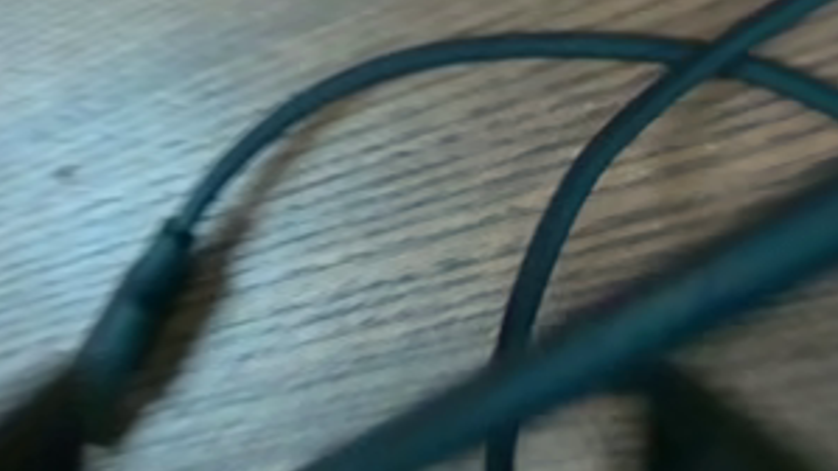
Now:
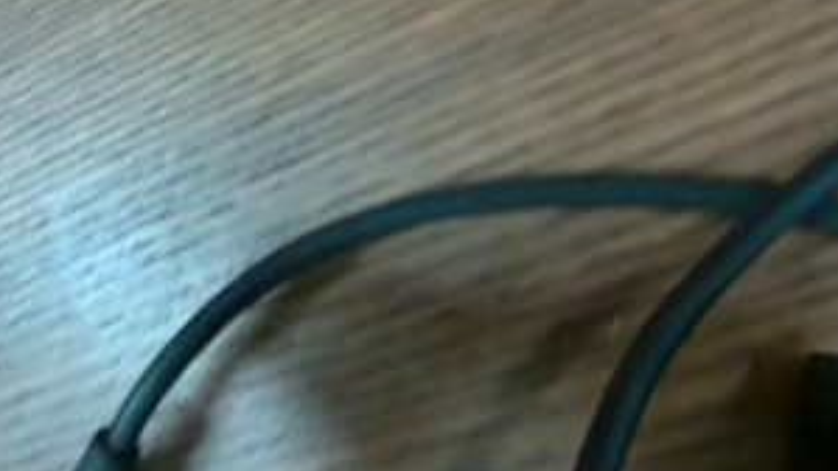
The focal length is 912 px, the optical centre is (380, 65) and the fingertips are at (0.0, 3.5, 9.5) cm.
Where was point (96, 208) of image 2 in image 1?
[165, 55]
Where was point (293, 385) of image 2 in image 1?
[320, 194]
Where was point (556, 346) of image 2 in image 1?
[531, 163]
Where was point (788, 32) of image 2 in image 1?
out of view
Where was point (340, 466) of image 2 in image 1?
[355, 256]
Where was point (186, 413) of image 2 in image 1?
[232, 217]
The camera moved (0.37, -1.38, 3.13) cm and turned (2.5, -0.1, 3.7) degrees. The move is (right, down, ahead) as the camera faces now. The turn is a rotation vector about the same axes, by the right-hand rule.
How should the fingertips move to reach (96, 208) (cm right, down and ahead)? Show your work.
In image 1: (165, 55)
Lens distortion: small
With the camera's turn undone = (165, 55) rotated by (-2.5, 0.1, -3.7) degrees = (168, 109)
Parallax in y = 109 − 208 = -99 px
Pixels from centre = 109 − 65 = 44 px
Depth = (focal length × move down − pixels from centre × move ahead) ÷ parallax = (912 × (-1.38) − 44 × 3.13) ÷ (-99) = (-1258.56 − 137.72) ÷ (-99) = -1396.28 ÷ (-99) = 14.1 cm
Right of the camera = (x − centre x) × depth ÷ focal length = (96 − 380) × 14.1 ÷ 912 = -4.4 cm
Down from the camera = (y − centre y) × depth ÷ focal length = (208 − 65) × 14.1 ÷ 912 = 2.2 cm
From the fingertips = (right, down, depth) − fingertips = (-4.4, 2.2, 14.1) − (0.0, 3.5, 9.5) = (-4.4, -1.3, 4.6) cm
If I closed now, would that point be between the fingertips? no
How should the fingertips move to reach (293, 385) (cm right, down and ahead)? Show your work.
In image 1: (320, 194)
Lens distortion: small
With the camera's turn undone = (320, 194) rotated by (-2.5, 0.1, -3.7) degrees = (331, 238)
Parallax in y = 238 − 385 = -147 px
Pixels from centre = 238 − 65 = 173 px
Depth = (focal length × move down − pixels from centre × move ahead) ÷ parallax = (912 × (-1.38) − 173 × 3.13) ÷ (-147) = (-1258.56 − 541.49) ÷ (-147) = -1800.05 ÷ (-147) = 12.2 cm
Right of the camera = (x − centre x) × depth ÷ focal length = (293 − 380) × 12.2 ÷ 912 = -1.2 cm
Down from the camera = (y − centre y) × depth ÷ focal length = (385 − 65) × 12.2 ÷ 912 = 4.3 cm
From the fingertips = (right, down, depth) − fingertips = (-1.2, 4.3, 12.2) − (0.0, 3.5, 9.5) = (-1.2, 0.8, 2.7) cm
If I closed now, would that point be between the fingertips? no
